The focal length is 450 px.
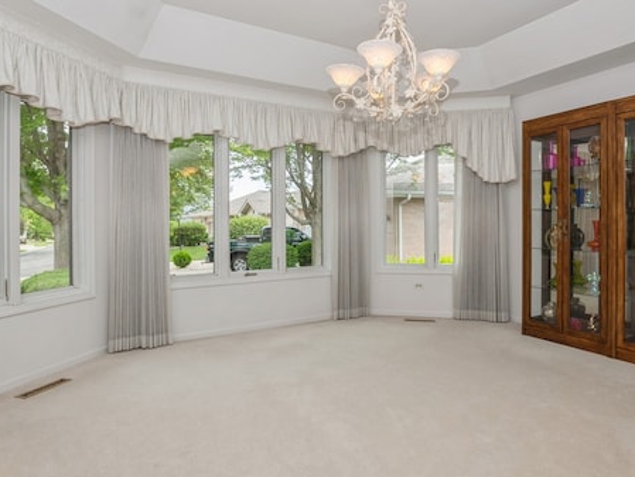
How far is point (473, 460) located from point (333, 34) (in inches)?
145

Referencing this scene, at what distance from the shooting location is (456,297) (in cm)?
526

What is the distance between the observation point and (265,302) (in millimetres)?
5042

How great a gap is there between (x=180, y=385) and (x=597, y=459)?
104 inches

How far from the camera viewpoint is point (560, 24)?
12.0ft

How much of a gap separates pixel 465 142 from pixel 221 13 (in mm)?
2885

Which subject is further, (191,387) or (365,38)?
(365,38)

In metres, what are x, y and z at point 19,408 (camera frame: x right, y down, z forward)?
(-1.89, 1.08, 3.00)

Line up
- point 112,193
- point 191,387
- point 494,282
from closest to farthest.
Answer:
point 191,387 → point 112,193 → point 494,282

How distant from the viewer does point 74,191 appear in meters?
4.05

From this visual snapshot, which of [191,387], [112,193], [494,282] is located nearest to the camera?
[191,387]

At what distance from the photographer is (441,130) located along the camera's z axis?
5148 millimetres

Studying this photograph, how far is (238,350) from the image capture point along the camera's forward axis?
13.7 feet

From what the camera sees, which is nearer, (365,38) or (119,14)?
(119,14)

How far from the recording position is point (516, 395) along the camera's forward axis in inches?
116

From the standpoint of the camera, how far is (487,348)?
13.3 ft

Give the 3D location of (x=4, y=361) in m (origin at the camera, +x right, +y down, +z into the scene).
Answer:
(-2.19, 0.87, 3.32)

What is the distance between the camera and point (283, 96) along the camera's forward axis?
16.3ft

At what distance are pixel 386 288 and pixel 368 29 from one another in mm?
2981

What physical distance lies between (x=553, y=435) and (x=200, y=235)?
366 centimetres

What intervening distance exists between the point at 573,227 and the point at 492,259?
113 centimetres

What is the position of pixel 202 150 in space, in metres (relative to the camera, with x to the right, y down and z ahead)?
(-1.19, -0.92, 4.78)

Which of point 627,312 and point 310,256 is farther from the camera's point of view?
point 310,256
